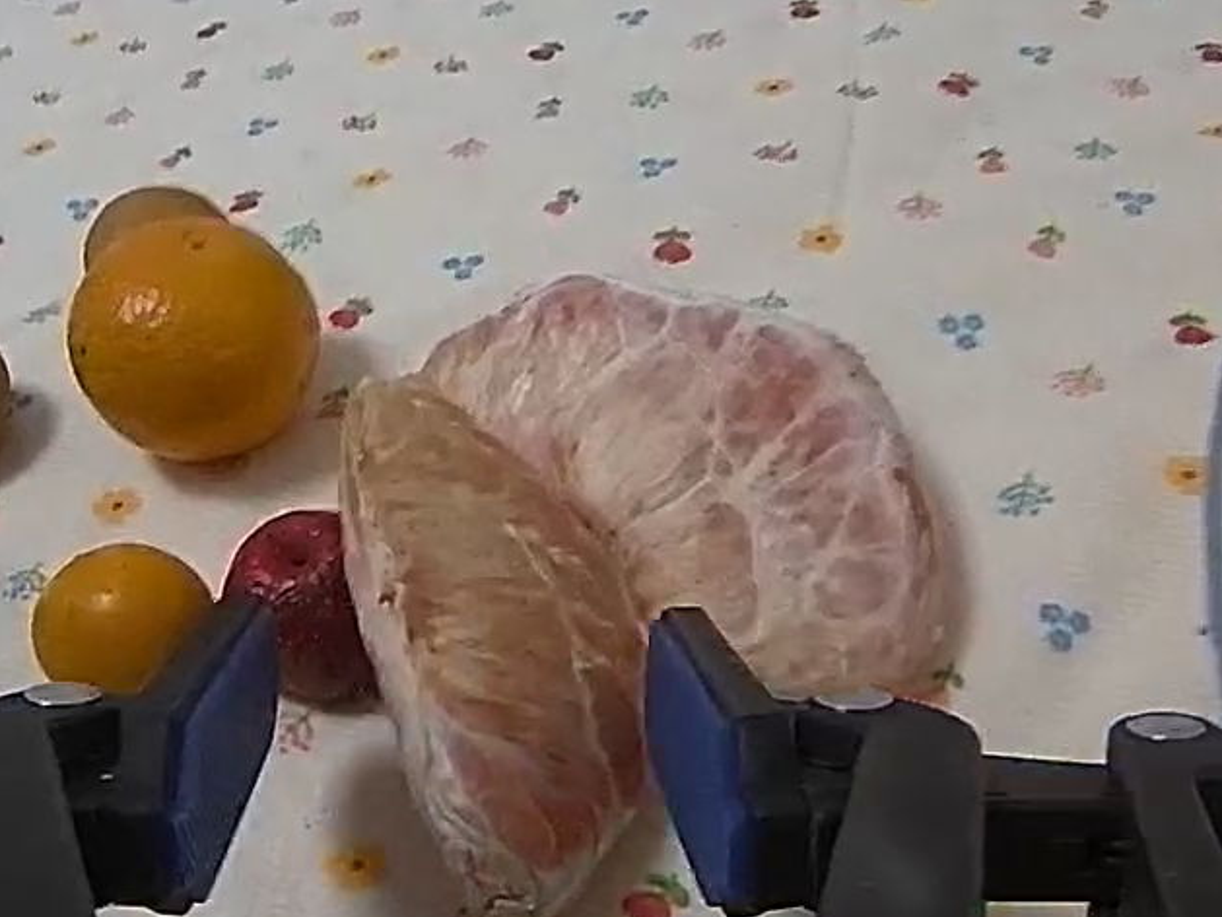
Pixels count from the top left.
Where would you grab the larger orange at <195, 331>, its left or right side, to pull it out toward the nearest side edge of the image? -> left
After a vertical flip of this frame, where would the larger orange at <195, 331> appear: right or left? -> left
